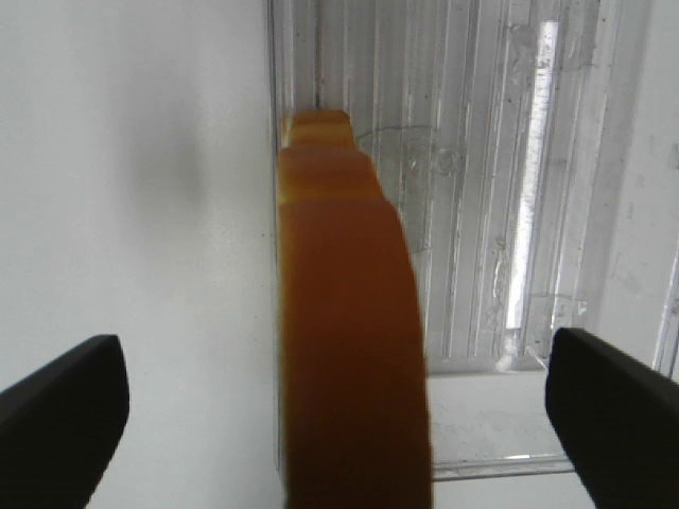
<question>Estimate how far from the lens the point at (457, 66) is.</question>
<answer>19.0 cm</answer>
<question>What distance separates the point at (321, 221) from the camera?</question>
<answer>8.2 cm</answer>
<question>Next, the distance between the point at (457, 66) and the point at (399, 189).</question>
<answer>4.9 cm</answer>
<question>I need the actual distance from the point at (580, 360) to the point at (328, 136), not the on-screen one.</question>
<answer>8.8 cm</answer>
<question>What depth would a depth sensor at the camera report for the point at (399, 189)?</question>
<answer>20.2 cm</answer>
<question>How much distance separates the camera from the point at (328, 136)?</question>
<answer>15.4 cm</answer>
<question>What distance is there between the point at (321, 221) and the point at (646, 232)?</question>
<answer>19.1 cm</answer>
